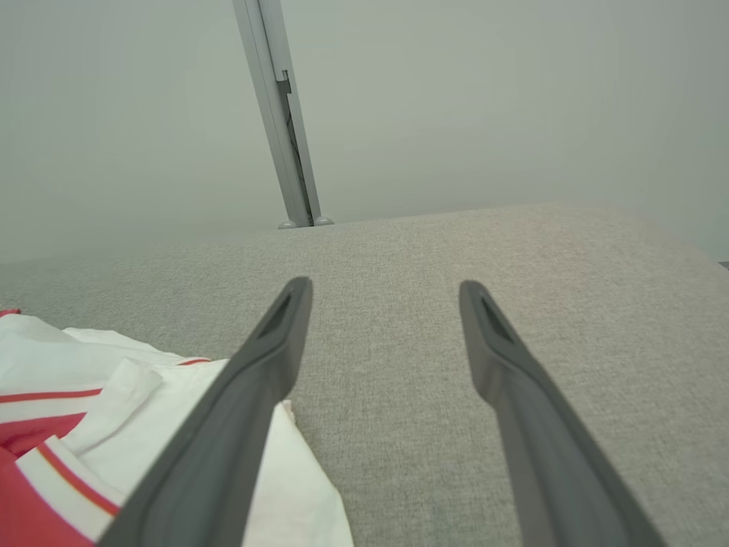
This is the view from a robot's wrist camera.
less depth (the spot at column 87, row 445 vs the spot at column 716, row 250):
The spot at column 87, row 445
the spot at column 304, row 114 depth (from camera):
61.9cm
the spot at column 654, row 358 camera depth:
20.8cm
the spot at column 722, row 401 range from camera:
17.9cm
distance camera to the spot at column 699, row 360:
20.3cm
